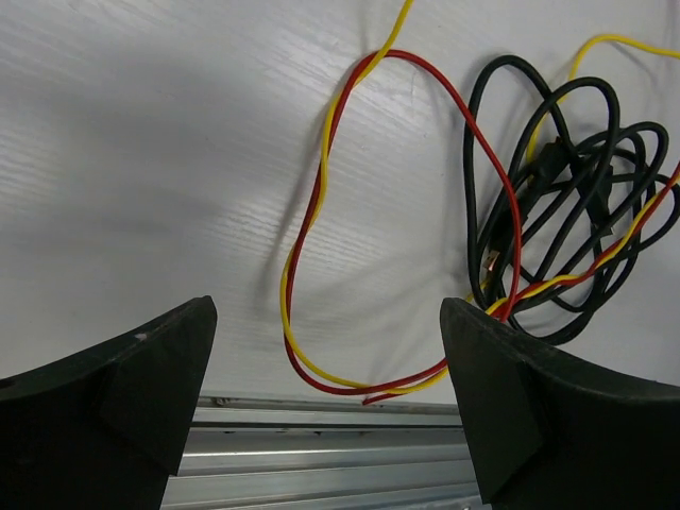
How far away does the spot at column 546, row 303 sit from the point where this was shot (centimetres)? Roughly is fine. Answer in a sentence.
Seen from the camera, the spot at column 546, row 303 lies at a depth of 31 cm.

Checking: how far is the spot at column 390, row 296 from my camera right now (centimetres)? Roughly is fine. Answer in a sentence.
The spot at column 390, row 296 is at a depth of 24 cm.

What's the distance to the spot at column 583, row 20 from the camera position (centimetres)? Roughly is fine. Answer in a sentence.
The camera is separated from the spot at column 583, row 20 by 22 cm.

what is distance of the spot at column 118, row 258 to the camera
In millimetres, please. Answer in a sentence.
Seen from the camera, the spot at column 118, row 258 lies at a depth of 171 mm.

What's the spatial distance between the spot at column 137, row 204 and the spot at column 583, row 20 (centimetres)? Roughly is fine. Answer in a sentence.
The distance of the spot at column 137, row 204 from the spot at column 583, row 20 is about 24 cm.

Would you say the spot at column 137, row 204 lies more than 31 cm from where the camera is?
No

